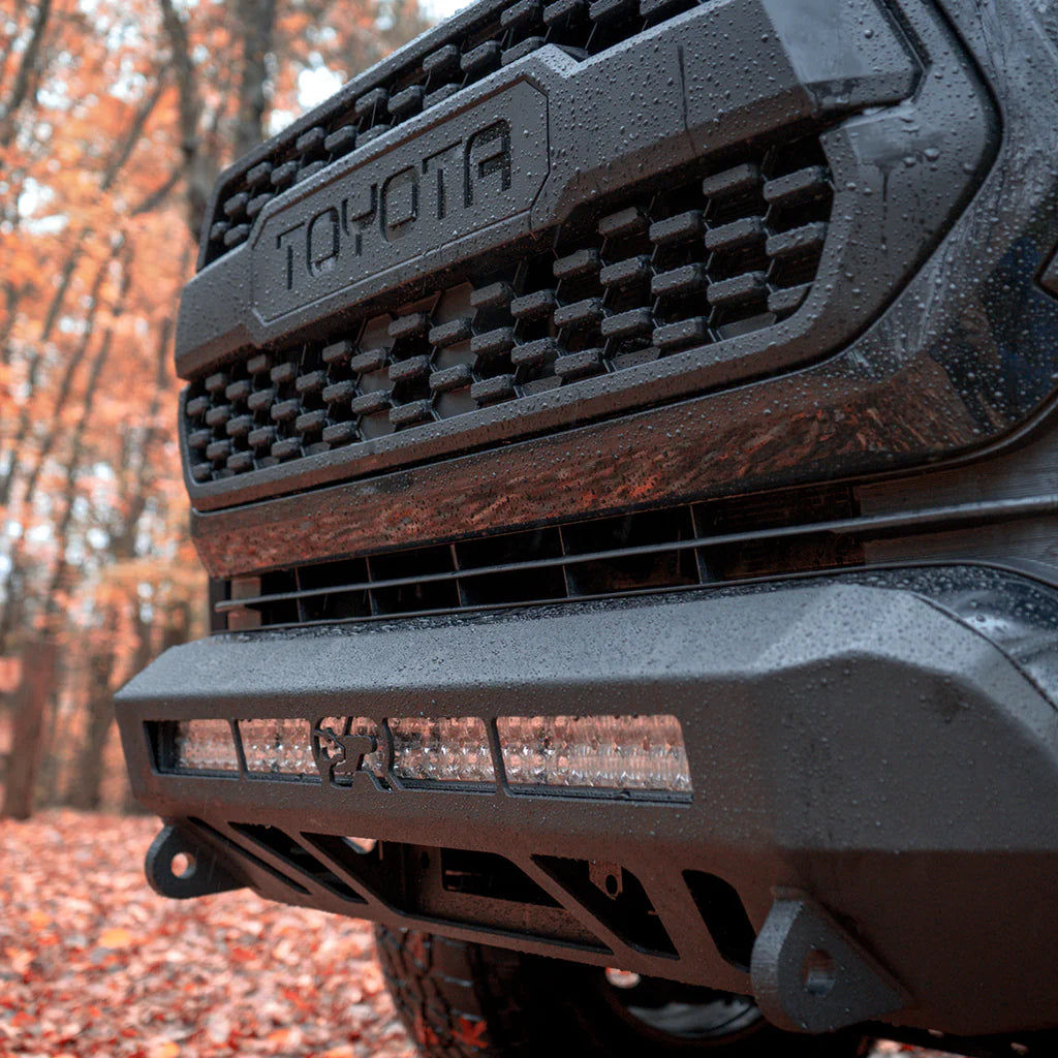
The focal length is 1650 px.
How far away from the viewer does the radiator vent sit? Depth: 5.3 ft.
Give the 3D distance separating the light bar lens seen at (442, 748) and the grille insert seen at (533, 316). About 1.4 ft.
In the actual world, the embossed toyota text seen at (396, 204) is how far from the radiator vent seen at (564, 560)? Close to 1.4 ft.
